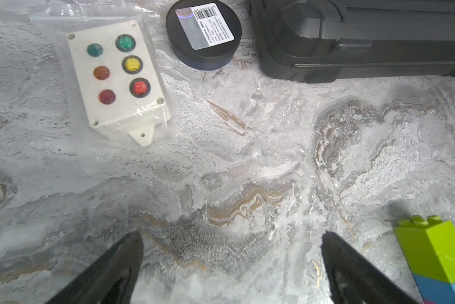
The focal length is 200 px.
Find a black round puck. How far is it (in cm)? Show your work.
Pixel: (203, 25)
Edge pixels: (167, 33), (241, 33)
Size in pixels = 241 - 167 = 74 px
Real size ≈ 8.0 cm
Distance = focal length * real size / size in pixels = 200 * 8.0 / 74 = 21.6 cm
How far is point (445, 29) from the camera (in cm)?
20.6
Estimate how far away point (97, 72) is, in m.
0.159
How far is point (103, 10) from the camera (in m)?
0.223
